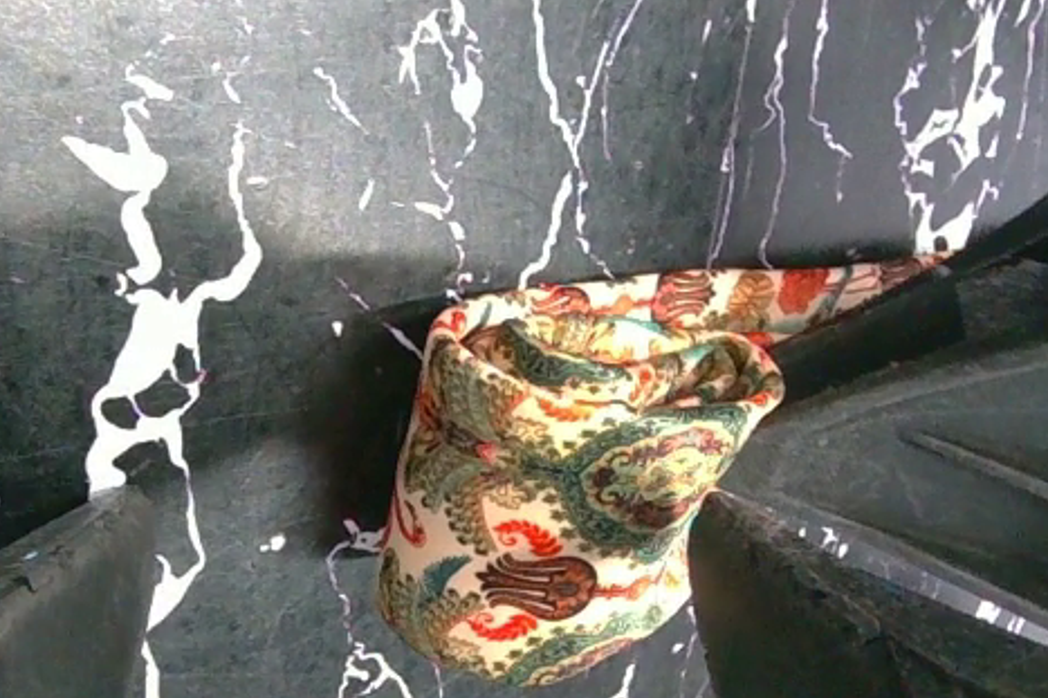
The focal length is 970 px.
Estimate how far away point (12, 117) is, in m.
0.12
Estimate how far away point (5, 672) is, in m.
0.10
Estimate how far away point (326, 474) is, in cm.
16.9
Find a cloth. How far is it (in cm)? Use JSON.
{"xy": [600, 384], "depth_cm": 14.8}
